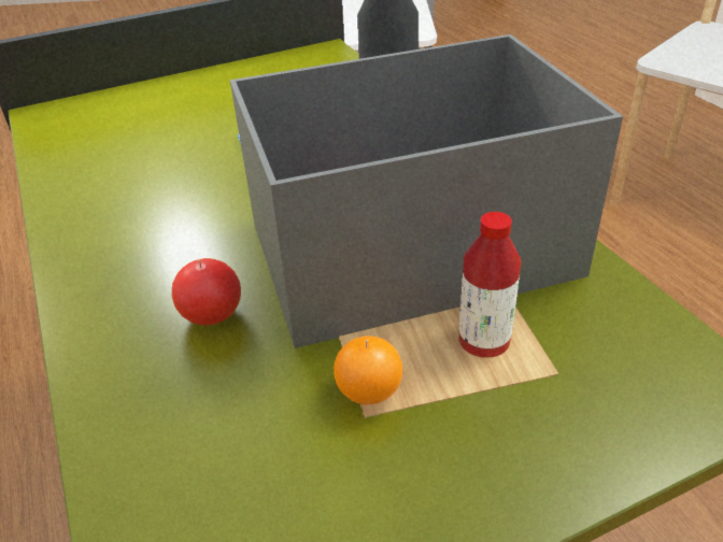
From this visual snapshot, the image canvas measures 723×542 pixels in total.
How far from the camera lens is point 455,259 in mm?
781

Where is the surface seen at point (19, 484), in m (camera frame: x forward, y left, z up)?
(1.448, 0.723, -0.452)

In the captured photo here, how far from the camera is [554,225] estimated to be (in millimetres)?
795

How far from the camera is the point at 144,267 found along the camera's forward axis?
920 mm

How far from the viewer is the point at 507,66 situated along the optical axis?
93.9cm

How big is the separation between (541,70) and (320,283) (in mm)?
392

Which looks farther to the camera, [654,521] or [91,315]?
[654,521]

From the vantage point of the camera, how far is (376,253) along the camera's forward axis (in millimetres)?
741

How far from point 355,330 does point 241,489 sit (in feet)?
0.762

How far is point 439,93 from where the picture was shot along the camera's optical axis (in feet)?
3.076

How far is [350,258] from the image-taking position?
2.409 ft

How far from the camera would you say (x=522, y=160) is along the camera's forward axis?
28.50 inches

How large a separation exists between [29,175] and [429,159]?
2.472ft

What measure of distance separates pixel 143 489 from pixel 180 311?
216mm

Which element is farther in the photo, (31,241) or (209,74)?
(209,74)

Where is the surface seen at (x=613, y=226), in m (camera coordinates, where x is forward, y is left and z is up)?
(2.071, -0.758, 0.134)

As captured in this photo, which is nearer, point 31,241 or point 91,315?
point 91,315
